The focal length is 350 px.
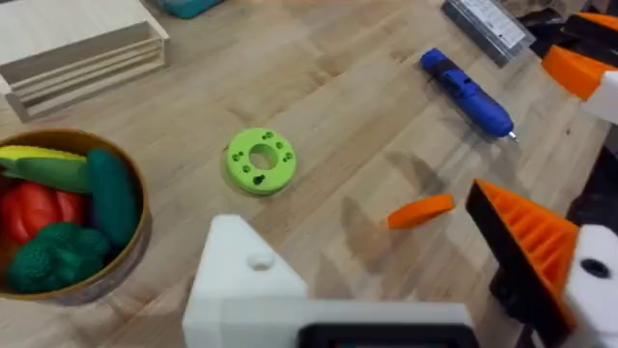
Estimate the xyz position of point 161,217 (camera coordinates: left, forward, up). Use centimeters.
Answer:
(16.0, 38.9, -4.4)

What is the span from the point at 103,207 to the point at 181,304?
12.9cm

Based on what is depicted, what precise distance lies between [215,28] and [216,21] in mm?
15

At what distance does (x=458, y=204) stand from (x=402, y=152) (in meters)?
0.12

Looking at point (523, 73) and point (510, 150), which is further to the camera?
point (523, 73)

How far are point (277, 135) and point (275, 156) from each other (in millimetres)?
29

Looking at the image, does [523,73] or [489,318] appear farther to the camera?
[523,73]

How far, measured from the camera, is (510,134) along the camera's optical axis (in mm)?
657

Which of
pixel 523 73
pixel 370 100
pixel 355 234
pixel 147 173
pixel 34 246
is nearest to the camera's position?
pixel 34 246

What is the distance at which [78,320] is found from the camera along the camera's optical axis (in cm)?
32.5

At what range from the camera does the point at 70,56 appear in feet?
1.29

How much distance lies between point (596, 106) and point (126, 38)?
1.618ft

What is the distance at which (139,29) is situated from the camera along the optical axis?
0.43 m

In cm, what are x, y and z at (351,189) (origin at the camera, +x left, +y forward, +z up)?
(-6.2, 48.7, -1.7)

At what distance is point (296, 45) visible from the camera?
573 mm

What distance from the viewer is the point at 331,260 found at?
0.43 meters

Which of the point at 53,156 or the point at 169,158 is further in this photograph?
the point at 169,158

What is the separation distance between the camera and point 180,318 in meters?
0.35

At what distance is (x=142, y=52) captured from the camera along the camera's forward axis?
45.0cm

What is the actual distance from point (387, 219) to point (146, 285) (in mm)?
307

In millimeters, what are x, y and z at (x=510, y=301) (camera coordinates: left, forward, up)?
(-278, 479, -168)

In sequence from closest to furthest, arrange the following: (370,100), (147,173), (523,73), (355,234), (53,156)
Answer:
(53,156), (147,173), (355,234), (370,100), (523,73)

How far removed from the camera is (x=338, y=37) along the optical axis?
61.6 cm
